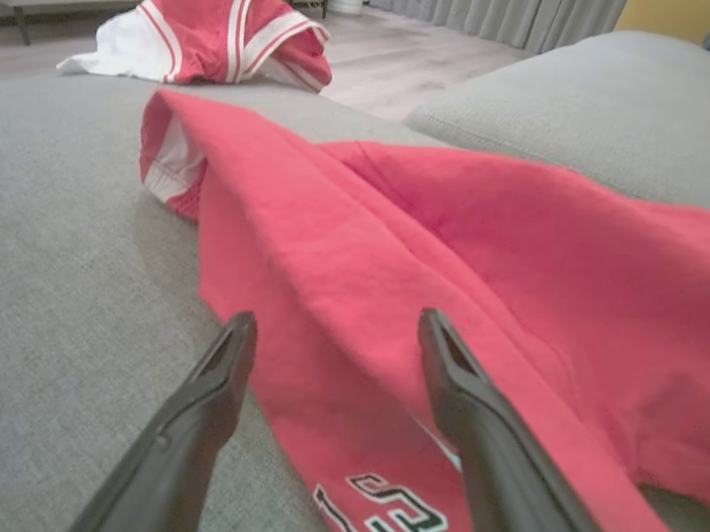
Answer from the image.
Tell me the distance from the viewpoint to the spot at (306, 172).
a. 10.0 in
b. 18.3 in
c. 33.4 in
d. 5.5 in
d. 5.5 in
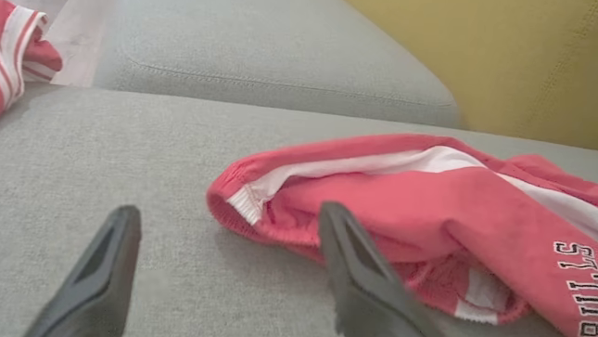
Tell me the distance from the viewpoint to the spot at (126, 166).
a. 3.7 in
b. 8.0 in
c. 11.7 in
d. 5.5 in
c. 11.7 in
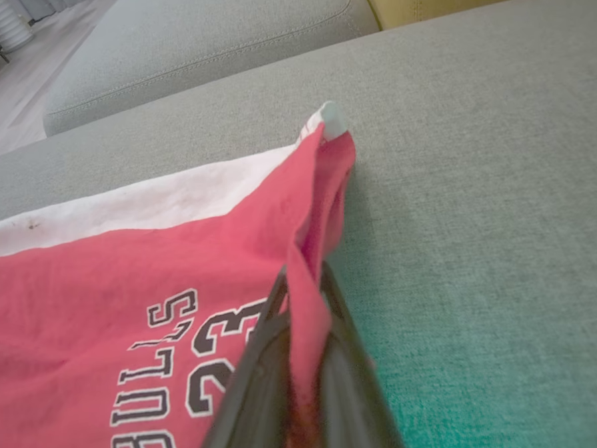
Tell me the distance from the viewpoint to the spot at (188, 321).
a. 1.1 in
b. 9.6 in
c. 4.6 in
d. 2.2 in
c. 4.6 in
